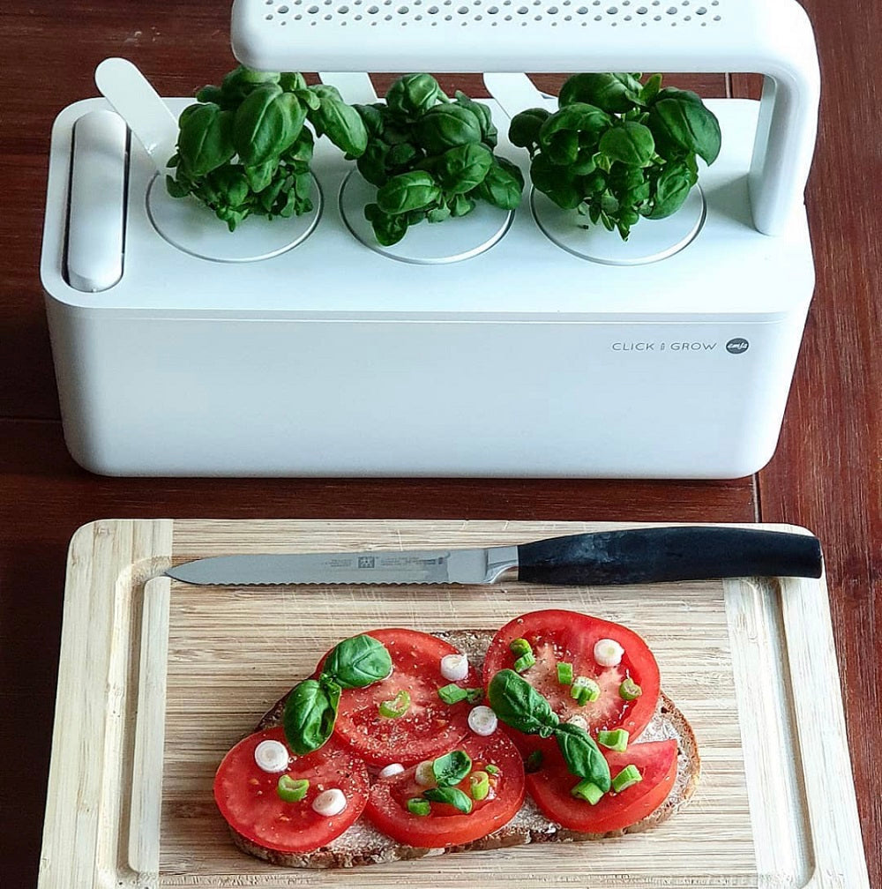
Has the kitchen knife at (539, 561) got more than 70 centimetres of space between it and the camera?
Yes
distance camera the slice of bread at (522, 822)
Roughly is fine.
About 87 centimetres
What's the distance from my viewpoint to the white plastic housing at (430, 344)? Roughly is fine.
About 91 centimetres
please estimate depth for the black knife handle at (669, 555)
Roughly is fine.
About 92 centimetres
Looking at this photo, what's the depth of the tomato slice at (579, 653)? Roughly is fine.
About 90 centimetres
